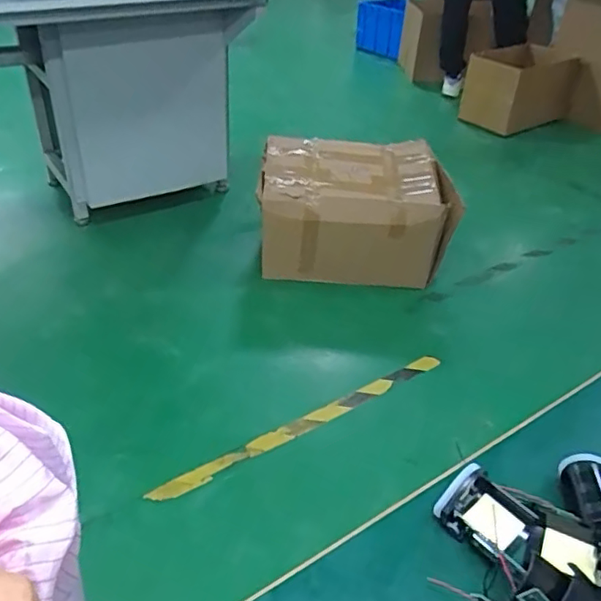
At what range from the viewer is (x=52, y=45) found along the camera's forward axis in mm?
1645

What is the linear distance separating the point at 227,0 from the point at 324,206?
0.646 metres

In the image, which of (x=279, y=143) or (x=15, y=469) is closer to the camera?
(x=15, y=469)

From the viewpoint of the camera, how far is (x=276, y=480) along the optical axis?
121.1cm

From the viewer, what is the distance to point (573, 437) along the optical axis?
0.356 m

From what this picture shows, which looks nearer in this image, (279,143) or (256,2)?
(256,2)

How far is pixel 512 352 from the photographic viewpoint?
1.585 meters

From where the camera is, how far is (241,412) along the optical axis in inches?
53.02

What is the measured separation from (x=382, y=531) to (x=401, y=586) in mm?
29

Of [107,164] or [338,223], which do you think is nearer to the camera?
[338,223]

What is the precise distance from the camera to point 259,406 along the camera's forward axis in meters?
1.350

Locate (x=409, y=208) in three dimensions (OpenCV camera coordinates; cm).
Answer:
(29.6, -25.2, 157.0)

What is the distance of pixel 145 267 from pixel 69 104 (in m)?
0.546

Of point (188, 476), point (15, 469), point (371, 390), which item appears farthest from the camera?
point (371, 390)

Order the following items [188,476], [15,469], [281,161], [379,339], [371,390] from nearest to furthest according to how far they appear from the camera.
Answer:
1. [15,469]
2. [188,476]
3. [371,390]
4. [379,339]
5. [281,161]

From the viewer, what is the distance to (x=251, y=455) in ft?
4.019

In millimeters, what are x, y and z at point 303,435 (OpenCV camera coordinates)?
(6, 299, 1275)

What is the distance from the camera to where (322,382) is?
138.0cm

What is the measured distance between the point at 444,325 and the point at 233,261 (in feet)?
2.429

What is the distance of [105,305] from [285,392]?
591mm

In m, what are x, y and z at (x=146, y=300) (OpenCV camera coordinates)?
(-0.438, -0.001, 1.638)

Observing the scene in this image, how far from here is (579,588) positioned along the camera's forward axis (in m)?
0.253

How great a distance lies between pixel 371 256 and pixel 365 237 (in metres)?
0.069
